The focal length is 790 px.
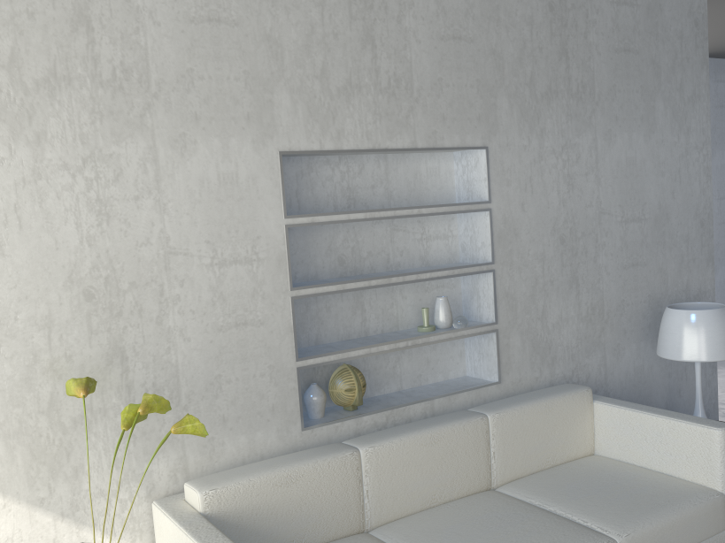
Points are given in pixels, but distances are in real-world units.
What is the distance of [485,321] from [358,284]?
69 cm

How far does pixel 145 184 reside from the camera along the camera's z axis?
248cm

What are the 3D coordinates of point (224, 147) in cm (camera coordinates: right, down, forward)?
(-45, -41, 261)

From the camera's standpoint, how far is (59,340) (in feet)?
7.76

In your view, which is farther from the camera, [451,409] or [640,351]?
[640,351]

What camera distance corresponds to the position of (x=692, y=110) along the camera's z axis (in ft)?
12.7

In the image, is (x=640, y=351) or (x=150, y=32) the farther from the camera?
(x=640, y=351)

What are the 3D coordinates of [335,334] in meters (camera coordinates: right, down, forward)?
(-0.10, 0.25, 3.10)

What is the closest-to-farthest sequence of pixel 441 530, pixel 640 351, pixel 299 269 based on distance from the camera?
pixel 441 530
pixel 299 269
pixel 640 351

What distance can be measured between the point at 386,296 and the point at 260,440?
826mm

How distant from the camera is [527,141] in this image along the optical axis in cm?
330

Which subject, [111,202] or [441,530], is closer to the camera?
[111,202]

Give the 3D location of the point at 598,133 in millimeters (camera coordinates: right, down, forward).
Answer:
(1071, -628, 3524)

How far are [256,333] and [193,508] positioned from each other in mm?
601

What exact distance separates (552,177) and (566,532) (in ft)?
5.07

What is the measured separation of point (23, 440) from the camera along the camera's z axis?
7.62 feet

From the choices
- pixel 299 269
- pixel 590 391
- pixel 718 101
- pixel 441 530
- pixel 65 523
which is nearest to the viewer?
pixel 65 523

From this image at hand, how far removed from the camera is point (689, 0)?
3820 millimetres

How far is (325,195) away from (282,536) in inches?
50.0

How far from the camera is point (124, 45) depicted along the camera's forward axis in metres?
2.43

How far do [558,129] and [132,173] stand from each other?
6.06ft

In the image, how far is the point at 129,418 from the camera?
85.9 inches

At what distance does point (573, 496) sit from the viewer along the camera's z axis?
109 inches
